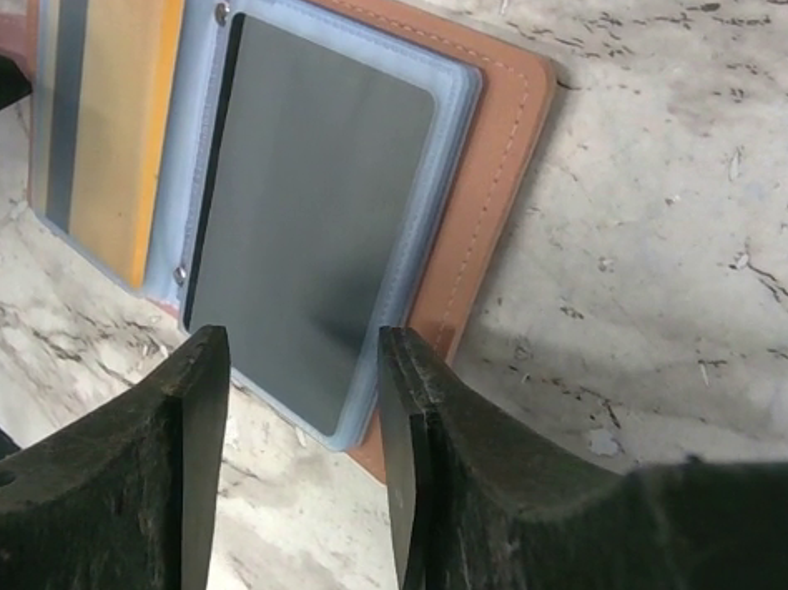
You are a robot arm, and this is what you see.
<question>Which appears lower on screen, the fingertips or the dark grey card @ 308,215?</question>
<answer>The fingertips</answer>
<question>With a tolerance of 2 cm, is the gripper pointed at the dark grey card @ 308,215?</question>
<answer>Yes</answer>
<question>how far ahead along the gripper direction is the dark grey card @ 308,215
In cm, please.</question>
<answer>2.6 cm</answer>
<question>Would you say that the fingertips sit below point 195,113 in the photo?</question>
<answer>Yes</answer>
